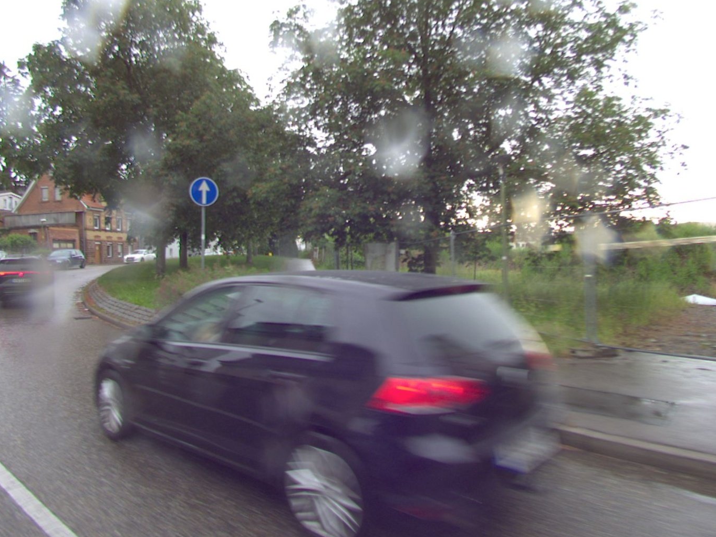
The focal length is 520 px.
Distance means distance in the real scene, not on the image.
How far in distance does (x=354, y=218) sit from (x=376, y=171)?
4.25ft

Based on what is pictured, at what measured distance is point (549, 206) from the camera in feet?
40.7

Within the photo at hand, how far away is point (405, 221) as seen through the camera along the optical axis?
49.8 feet

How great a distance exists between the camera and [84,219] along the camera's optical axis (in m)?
52.5

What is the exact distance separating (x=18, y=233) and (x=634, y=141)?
5151 centimetres

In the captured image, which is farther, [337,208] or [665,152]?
[665,152]

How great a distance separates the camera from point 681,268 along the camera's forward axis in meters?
21.4

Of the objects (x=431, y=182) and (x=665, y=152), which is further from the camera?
(x=665, y=152)

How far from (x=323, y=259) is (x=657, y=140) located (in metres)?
27.5

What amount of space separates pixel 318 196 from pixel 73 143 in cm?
1338

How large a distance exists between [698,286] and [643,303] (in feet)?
29.7

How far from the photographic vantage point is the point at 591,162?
1361 cm

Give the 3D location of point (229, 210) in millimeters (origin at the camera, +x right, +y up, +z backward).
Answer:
(-5130, 2262, -20794)

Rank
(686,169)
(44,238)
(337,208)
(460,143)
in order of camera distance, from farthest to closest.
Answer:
(44,238)
(686,169)
(460,143)
(337,208)

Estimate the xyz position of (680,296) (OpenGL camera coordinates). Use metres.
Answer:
(10.44, -0.87, -17.31)

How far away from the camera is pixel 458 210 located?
48.0 feet

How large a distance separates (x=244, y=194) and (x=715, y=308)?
16.0 metres

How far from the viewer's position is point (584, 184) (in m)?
13.1

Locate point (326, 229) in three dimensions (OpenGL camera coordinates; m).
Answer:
(-0.80, 0.97, -13.23)

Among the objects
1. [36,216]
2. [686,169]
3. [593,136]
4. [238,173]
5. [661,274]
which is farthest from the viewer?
[36,216]

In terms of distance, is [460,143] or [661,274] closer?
[460,143]

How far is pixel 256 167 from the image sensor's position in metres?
19.6

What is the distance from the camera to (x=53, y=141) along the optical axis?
59.5 feet
